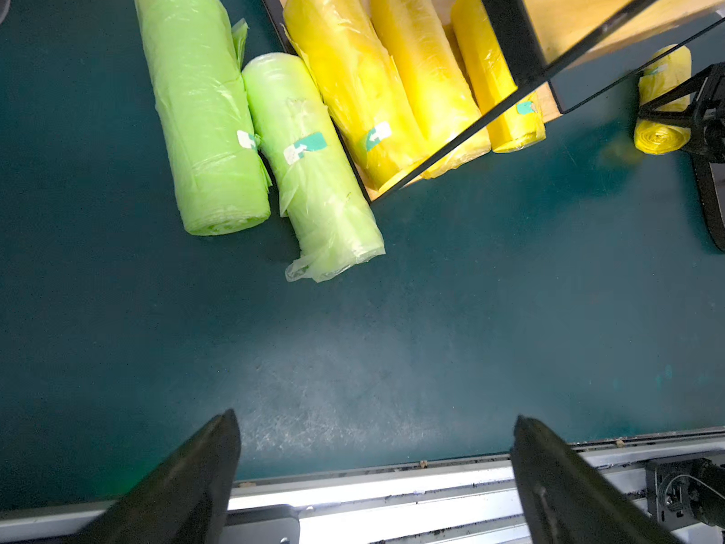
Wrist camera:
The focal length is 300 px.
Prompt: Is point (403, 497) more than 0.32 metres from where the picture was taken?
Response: No

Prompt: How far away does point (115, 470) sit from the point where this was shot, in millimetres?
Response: 191 millimetres

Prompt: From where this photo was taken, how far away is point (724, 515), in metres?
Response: 0.335 metres

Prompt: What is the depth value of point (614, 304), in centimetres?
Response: 35.5 centimetres

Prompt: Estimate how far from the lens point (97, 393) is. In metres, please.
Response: 0.191 metres

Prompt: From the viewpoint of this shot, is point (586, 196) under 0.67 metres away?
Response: Yes

